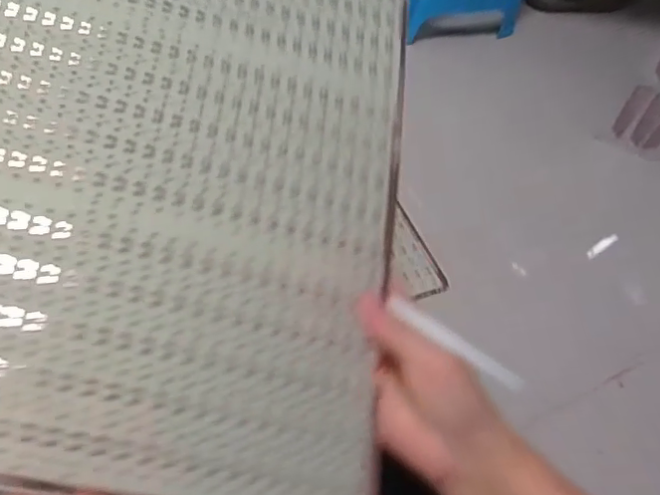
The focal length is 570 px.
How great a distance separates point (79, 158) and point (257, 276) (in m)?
0.119

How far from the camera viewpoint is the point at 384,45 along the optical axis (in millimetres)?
407

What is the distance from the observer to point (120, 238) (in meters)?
0.287

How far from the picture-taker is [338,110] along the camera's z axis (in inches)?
14.74

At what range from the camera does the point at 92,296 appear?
27.3 cm

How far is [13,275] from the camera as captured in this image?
0.260 metres

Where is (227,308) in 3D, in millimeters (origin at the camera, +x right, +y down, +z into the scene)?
(-57, 32, 304)

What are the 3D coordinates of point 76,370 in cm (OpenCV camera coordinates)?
(-12.3, 6.0, 26.2)

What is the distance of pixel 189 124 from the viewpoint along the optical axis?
1.067 feet

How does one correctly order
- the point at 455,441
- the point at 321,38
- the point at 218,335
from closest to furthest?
the point at 218,335 → the point at 455,441 → the point at 321,38

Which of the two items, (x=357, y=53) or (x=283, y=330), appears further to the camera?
(x=357, y=53)

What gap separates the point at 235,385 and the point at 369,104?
0.673ft

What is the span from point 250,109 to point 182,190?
0.240ft

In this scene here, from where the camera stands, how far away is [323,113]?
368 mm

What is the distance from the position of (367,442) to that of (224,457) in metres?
0.084

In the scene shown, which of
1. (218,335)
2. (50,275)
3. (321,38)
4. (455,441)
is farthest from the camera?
(321,38)

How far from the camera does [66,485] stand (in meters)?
0.248

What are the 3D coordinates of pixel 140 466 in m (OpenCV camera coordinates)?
(-0.090, 0.103, 0.264)

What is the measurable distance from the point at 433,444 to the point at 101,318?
200 millimetres

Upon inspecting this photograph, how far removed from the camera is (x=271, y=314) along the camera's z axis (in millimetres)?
314

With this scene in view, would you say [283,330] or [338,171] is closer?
[283,330]

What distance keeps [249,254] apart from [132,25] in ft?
0.538

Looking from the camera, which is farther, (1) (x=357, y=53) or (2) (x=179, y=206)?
(1) (x=357, y=53)
